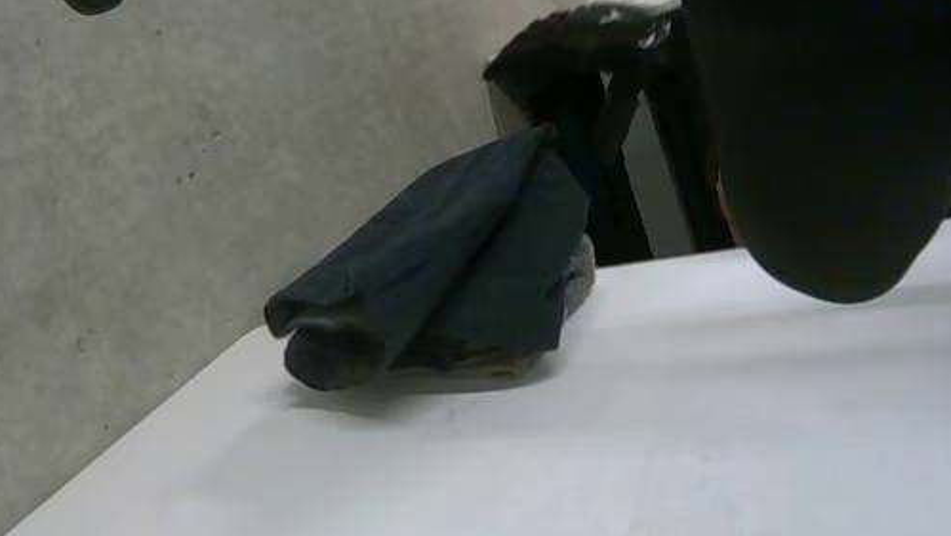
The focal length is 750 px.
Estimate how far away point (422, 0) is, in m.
1.544
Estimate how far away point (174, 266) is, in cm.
87.3
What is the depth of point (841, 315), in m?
0.505
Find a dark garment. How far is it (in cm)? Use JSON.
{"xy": [454, 271], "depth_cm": 54.9}
